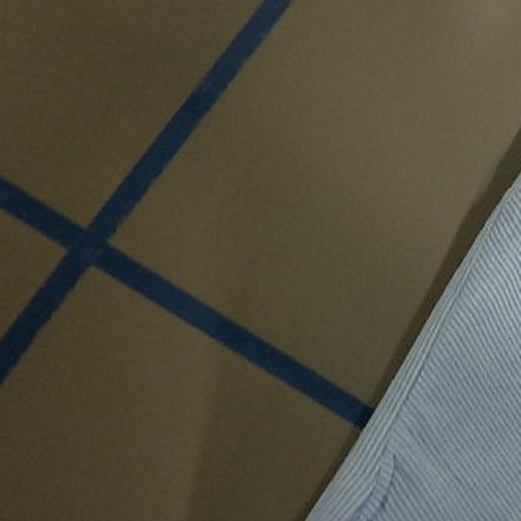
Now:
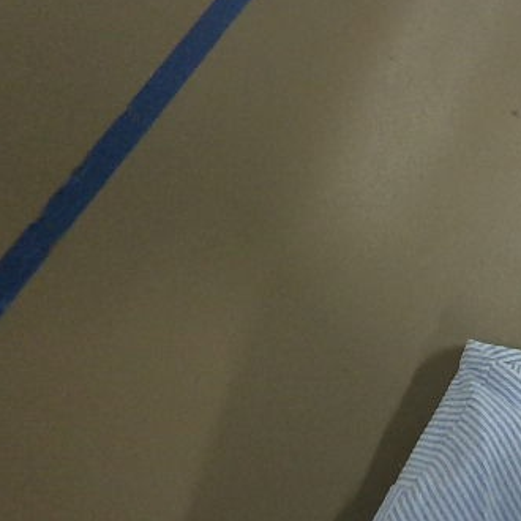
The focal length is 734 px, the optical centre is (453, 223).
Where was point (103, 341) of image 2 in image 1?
[322, 68]
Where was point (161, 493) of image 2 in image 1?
[359, 170]
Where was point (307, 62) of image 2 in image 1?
out of view
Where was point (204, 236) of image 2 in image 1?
[384, 7]
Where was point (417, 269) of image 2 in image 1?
out of view
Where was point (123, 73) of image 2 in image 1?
out of view
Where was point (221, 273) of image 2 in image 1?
[395, 35]
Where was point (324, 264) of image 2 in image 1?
[463, 38]
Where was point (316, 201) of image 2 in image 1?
out of view
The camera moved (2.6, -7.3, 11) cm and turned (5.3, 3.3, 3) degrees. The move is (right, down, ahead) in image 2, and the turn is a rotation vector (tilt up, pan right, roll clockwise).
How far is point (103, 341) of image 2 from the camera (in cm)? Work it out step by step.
Match in image 1: (322, 68)
Lens distortion: small
Corrected for the turn = (322, 68) rotated by (-5.3, -3.3, -3) degrees = (274, 144)
Parallax in y = 144 - 341 = -197 px
Pixels from centre = 144 - 223 = -79 px
Depth = (focal length * move down - pixels from centre * move ahead) / parallax = (734 * (-7.3) - (-79) * 11) / (-197) = (-5358.2 - (-869)) / (-197) = -4489.2 / (-197) = 22.8 cm
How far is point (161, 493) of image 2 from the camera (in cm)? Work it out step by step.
Match in image 1: (359, 170)
Lens distortion: small
Corrected for the turn = (359, 170) rotated by (-5.3, -3.3, -3) degrees = (315, 244)
Parallax in y = 244 - 493 = -249 px
Pixels from centre = 244 - 223 = 21 px
Depth = (focal length * move down - pixels from centre * move ahead) / parallax = (734 * (-7.3) - 21 * 11) / (-249) = (-5358.2 - 231) / (-249) = -5589.2 / (-249) = 22.4 cm
